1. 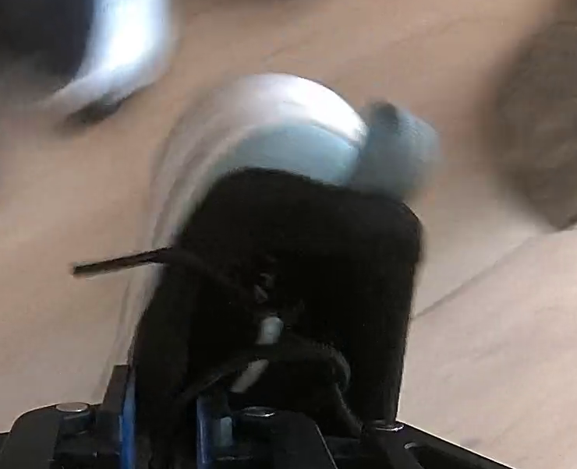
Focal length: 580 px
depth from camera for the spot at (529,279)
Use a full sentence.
The camera is separated from the spot at (529,279) by 0.314 m.
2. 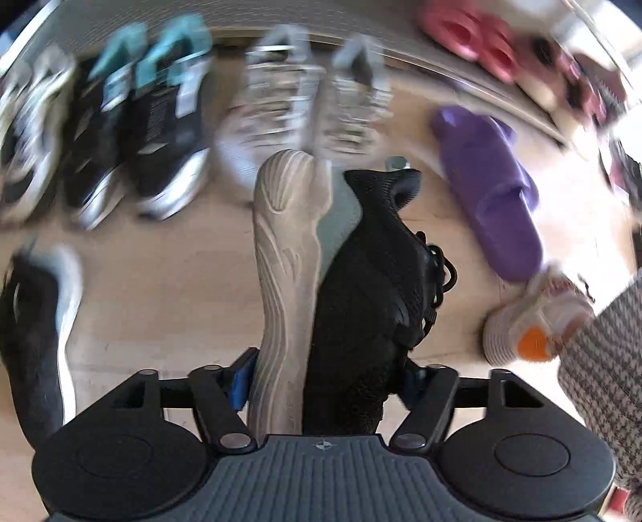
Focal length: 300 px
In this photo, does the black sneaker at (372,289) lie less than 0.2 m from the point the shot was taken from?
yes
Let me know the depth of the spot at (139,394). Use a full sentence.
Measured from the camera, the spot at (139,394) is 0.072 m away.
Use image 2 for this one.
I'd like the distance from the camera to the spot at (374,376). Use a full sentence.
The distance from the camera to the spot at (374,376) is 0.104 m.
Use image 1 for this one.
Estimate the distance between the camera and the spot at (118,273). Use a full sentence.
The photo places the spot at (118,273) at a depth of 0.268 m.
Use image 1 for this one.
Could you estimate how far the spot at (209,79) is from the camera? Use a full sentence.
From the lens, the spot at (209,79) is about 0.273 m away.
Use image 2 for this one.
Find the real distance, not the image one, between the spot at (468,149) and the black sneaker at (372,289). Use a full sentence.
A string stretched from the spot at (468,149) to the black sneaker at (372,289) would measure 0.328 m.
